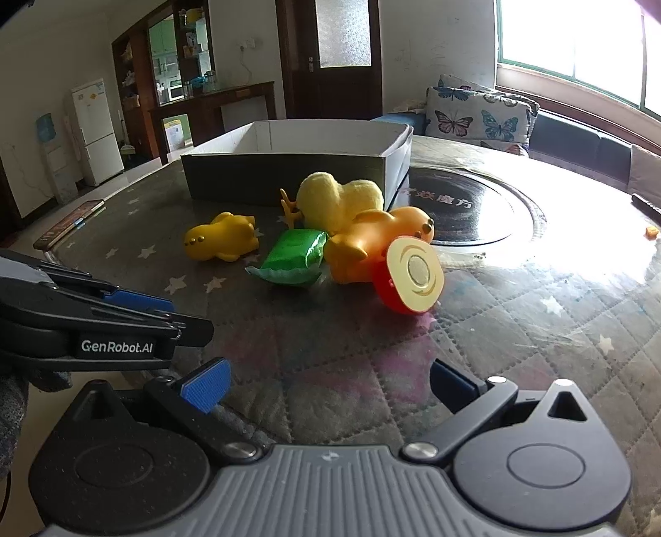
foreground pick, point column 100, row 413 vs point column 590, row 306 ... point column 100, row 413
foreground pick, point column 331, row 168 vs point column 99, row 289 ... point column 99, row 289
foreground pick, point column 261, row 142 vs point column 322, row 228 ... point column 322, row 228
